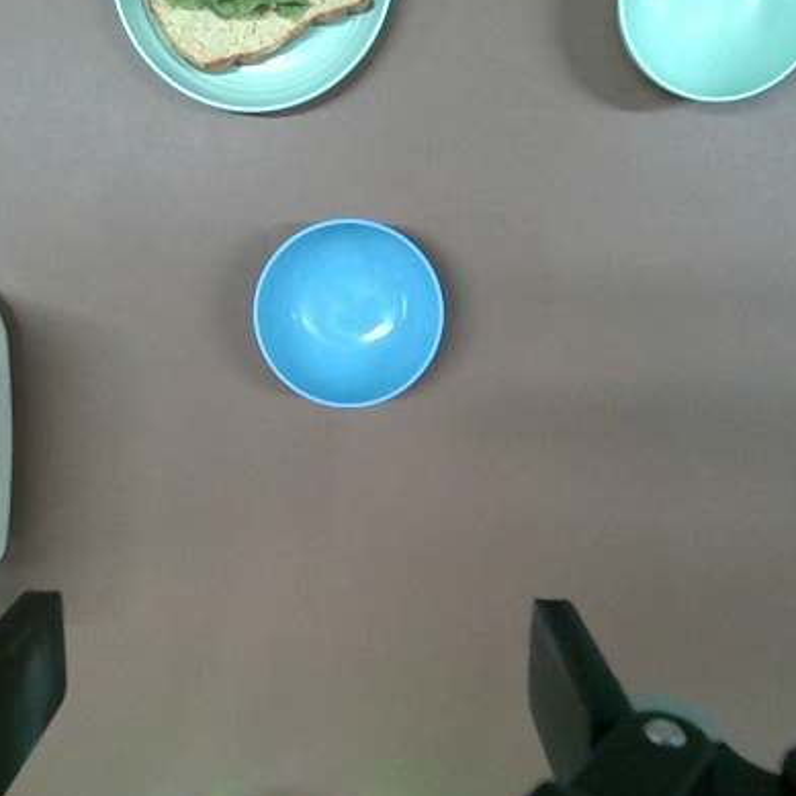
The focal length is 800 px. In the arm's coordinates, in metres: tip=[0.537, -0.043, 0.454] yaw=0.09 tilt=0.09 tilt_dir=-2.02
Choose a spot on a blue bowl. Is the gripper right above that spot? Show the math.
Blue bowl: at (348, 312)
Where the gripper would land: (361, 327)
Error right in the image ≈ -0.009 m
Error up in the image ≈ 0.012 m
Image right, in the arm's axes = (cos(yaw), sin(yaw)) = (cos(0.09), sin(0.09)) = (0.996, 0.090)
Image up, in the arm's axes = (-sin(yaw), cos(yaw)) = (-0.090, 0.996)
Move = error right * image right + error up * image up = -0.009 * (0.996, 0.090) + 0.012 * (-0.090, 0.996) = (-0.010, 0.011) m
Goal = tip + move = (0.537, -0.043) + (-0.010, 0.011) = (0.527, -0.032) m
Distance to move = sqrt((-0.010)^2 + 0.011^2) = 0.015 m
Lined up (within 0.02 m)? 0.015 < 0.02, so yes
